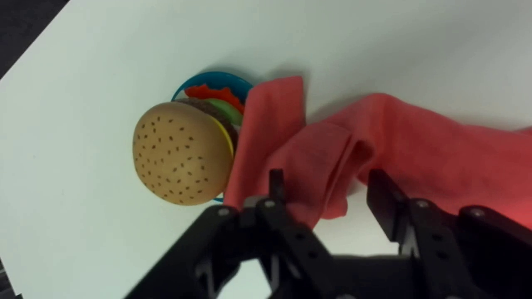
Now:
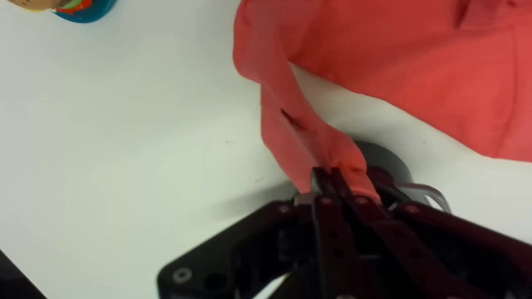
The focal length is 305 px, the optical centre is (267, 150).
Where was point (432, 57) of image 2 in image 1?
out of view
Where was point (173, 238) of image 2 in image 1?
out of view
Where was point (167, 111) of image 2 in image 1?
out of view
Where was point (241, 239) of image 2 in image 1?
on the gripper
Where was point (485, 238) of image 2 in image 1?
on the gripper
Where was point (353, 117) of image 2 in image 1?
out of view
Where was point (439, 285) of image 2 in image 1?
on the gripper
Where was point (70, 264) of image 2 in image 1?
out of view
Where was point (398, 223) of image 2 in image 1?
on the gripper
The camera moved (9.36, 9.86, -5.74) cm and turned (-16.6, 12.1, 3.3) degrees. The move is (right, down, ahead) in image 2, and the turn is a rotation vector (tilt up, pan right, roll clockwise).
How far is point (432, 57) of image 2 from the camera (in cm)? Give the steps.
In image 1: out of view, so can't triangulate
Estimated depth ≈ 23.3 cm
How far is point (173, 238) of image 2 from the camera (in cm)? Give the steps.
In image 1: out of view, so can't triangulate
Estimated depth ≈ 40.8 cm
